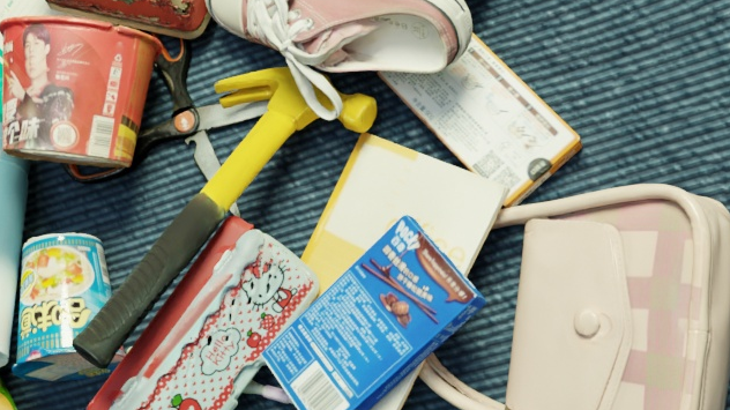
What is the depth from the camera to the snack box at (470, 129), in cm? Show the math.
Edges: (385, 72), (517, 204)
Actual size parallel to the image plane ≈ 14.5 cm
Apparent size = √((517 − 385)² + (204 − 72)²) = 187 px
Focal length ≈ 1060 px
Distance = focal length × actual size ÷ apparent size = 1060 × 14.5 ÷ 187 = 82.2 cm
